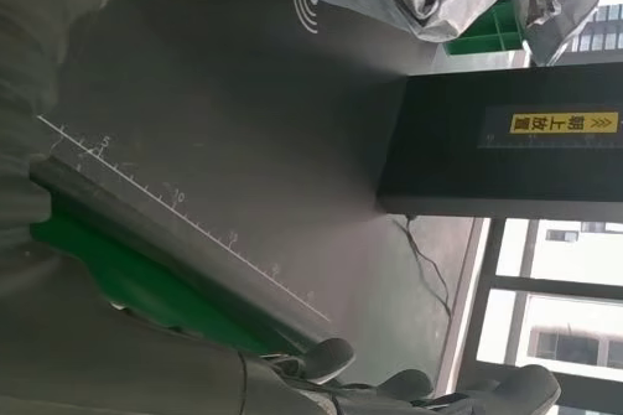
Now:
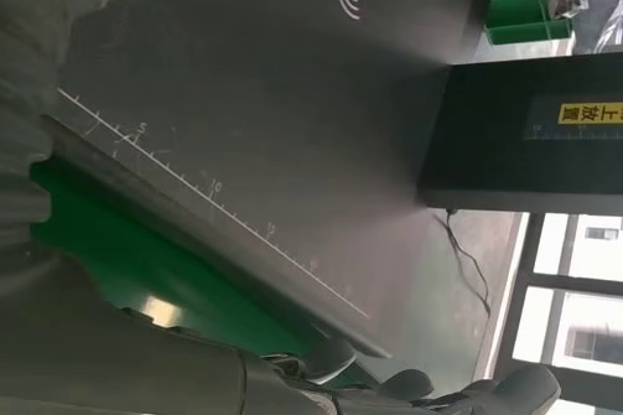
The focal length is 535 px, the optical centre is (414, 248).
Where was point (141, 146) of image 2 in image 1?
[105, 160]
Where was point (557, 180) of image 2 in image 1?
[510, 186]
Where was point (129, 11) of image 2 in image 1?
[92, 30]
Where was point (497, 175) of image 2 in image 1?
[453, 182]
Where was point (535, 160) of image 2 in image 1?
[489, 168]
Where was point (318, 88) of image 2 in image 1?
[279, 100]
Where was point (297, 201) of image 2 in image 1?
[259, 210]
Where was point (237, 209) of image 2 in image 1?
[200, 219]
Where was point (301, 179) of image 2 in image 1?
[263, 188]
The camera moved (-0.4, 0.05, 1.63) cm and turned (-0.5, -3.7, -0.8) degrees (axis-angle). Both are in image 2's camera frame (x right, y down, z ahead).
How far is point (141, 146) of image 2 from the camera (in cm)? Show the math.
In image 1: (105, 160)
Lens distortion: small
Corrected for the turn = (105, 160) rotated by (0.5, 3.7, 0.8) degrees = (150, 154)
Shift in x = 150 − 141 = 9 px, too small to triangulate
Depth ≈ 24.1 cm
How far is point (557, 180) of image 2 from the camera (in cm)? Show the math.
In image 1: (510, 186)
Lens distortion: small
Corrected for the turn = (510, 186) rotated by (0.5, 3.7, 0.8) degrees = (547, 182)
Shift in x = 547 − 557 = -10 px
Pixels from centre = 547 − 414 = 133 px
Depth = (focal length × move right − pixels from centre × move ahead) / shift = (535 × (-0.4) − 133 × 1.63) / (-10) = (-214 − 216.79) / (-10) = -430.79 / (-10) = 43.1 cm
